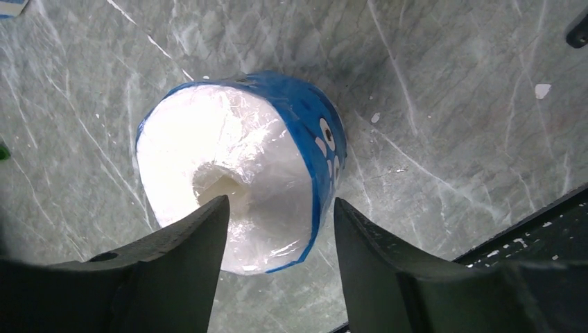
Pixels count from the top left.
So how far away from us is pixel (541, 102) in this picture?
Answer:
19.7 cm.
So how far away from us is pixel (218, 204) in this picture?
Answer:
13.3 cm.
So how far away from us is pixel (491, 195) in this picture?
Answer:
22.5 cm.
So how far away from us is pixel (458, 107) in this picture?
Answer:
21.0 cm.
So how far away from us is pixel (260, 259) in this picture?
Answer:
16.4 cm.
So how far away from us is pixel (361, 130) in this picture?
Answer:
23.3 cm.
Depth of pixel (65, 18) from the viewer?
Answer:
26.4 cm.
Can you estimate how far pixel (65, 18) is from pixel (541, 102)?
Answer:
38.6 cm.
